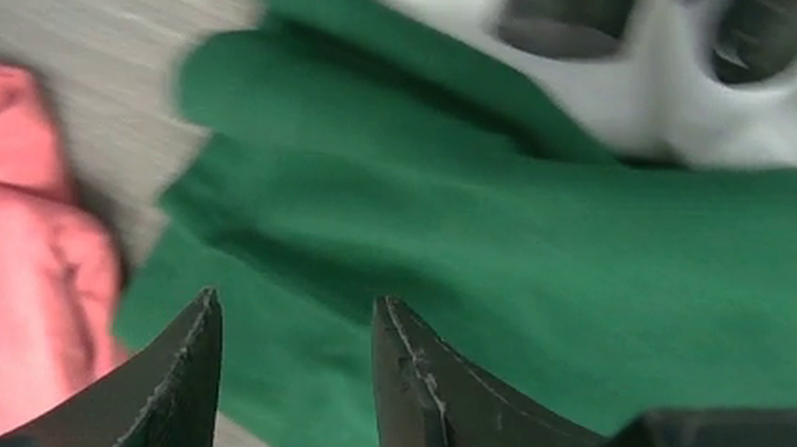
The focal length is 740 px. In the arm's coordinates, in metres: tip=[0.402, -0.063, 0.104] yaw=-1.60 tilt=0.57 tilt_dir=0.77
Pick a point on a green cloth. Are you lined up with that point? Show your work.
Green cloth: at (381, 159)
Where the gripper would land: (410, 173)
Error right in the picture ~ 0.000 m
Error up in the picture ~ 0.013 m
Picture right, in the arm's axes = (cos(yaw), sin(yaw)) = (cos(-1.60), sin(-1.60)) = (-0.029, -1.000)
Picture up, in the arm's axes = (-sin(yaw), cos(yaw)) = (1.000, -0.029)
Move = error right * picture right + error up * picture up = 0.000 * (-0.029, -1.000) + 0.013 * (1.000, -0.029) = (0.013, 0.000) m
Goal = tip + move = (0.402, -0.063) + (0.013, 0.000) = (0.415, -0.063) m
Length of the move = sqrt(0.013**2 + 0.000**2) = 0.013 m
Lined up (within 0.02 m)? 0.013 < 0.02, so yes
